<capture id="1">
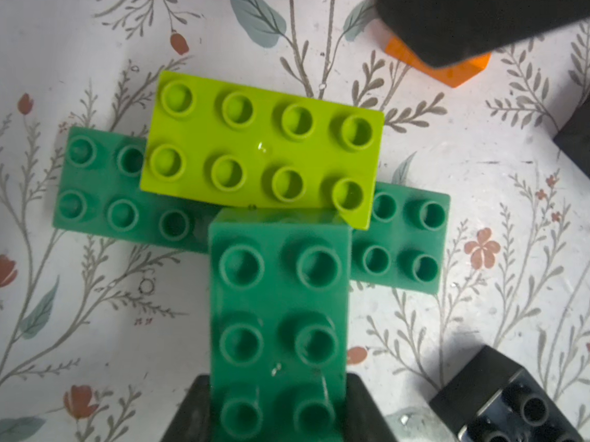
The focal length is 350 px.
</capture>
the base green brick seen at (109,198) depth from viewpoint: 4.5 inches.
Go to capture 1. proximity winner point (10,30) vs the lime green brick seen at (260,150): The lime green brick seen at (260,150).
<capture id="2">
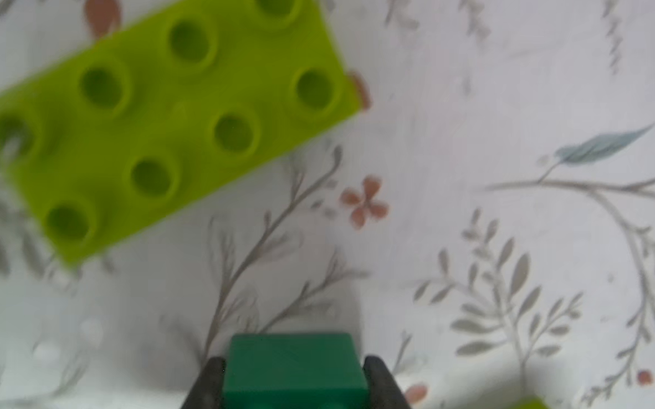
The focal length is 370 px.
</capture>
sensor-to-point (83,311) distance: 3.3 inches.
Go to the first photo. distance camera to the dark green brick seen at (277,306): 3.0 inches.
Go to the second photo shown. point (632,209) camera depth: 4.1 inches.
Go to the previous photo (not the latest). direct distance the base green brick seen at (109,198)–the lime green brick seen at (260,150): 2.3 inches.
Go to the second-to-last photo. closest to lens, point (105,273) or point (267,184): Point (267,184).
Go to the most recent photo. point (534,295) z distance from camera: 4.1 inches.
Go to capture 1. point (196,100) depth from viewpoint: 3.6 inches.
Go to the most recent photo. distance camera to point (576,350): 4.4 inches.
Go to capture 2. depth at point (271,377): 3.1 inches.
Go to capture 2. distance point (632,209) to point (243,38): 4.2 inches.
